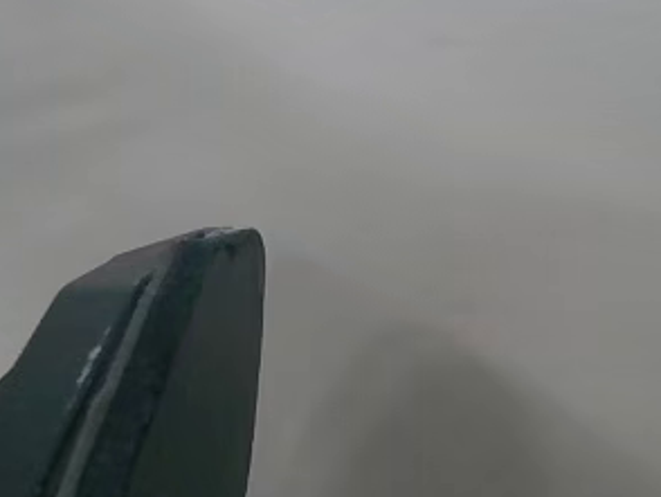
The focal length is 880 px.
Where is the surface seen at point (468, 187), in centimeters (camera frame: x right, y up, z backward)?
(2.1, 0.9, -13.6)

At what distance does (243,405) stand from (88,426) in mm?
32

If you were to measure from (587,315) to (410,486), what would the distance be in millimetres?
32

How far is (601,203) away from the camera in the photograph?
0.421 ft

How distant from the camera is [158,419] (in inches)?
2.70

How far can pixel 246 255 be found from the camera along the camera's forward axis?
9.5 cm

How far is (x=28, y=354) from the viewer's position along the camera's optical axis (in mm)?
70

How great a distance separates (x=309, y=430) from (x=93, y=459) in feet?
0.157

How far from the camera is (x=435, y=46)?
0.173 metres

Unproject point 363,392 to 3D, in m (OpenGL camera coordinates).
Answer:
(0.004, -0.017, -0.110)

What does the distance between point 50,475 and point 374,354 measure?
0.192ft

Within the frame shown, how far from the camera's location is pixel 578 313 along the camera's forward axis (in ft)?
0.371

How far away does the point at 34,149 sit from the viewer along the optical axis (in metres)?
0.166

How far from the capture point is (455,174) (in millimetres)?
139

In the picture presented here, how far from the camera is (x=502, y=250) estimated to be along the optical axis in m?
0.124

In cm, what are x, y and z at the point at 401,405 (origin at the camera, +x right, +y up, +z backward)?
(0.9, -1.9, -10.8)
